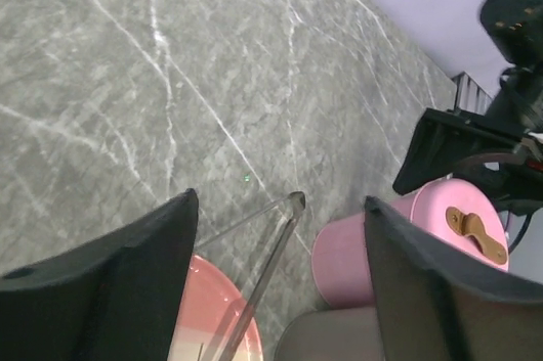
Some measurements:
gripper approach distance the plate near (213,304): 0.039 m
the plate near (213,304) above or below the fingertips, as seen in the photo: Below
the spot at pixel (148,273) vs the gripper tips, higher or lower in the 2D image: Lower
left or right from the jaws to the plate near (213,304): Left
